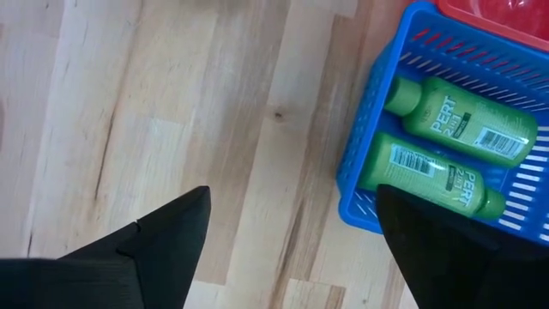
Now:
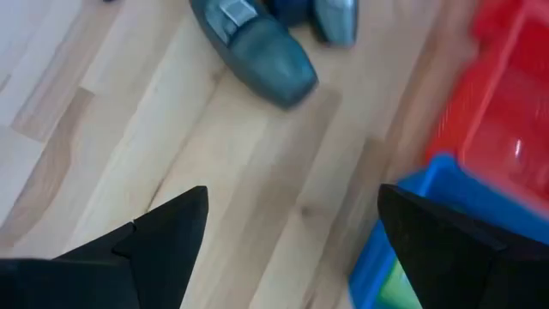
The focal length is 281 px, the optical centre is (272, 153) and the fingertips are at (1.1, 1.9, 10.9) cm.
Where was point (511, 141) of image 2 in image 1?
out of view
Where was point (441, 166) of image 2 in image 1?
[418, 9]
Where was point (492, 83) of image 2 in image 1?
out of view
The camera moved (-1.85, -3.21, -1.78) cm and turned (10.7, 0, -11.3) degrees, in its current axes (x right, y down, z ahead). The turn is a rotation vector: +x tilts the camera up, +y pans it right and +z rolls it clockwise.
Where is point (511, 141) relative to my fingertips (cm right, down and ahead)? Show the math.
Match in image 1: out of view, so can't triangulate
Depth by eye ≈ 21.9 cm
Right of the camera ≈ 19.0 cm
Down from the camera ≈ -0.9 cm
From the fingertips = (right, down, depth) - fingertips = (19.0, -0.9, 21.9) - (1.1, 1.9, 10.9) = (17.9, -2.8, 11.0) cm
Would the fingertips close on that exact spot? no
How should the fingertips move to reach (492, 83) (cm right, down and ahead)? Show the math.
Match in image 1: out of view, so can't triangulate
Depth by eye ≈ 17.5 cm
Right of the camera ≈ 14.0 cm
Down from the camera ≈ -4.4 cm
From the fingertips = (right, down, depth) - fingertips = (14.0, -4.4, 17.5) - (1.1, 1.9, 10.9) = (12.9, -6.3, 6.6) cm
Would the fingertips close on that exact spot? no
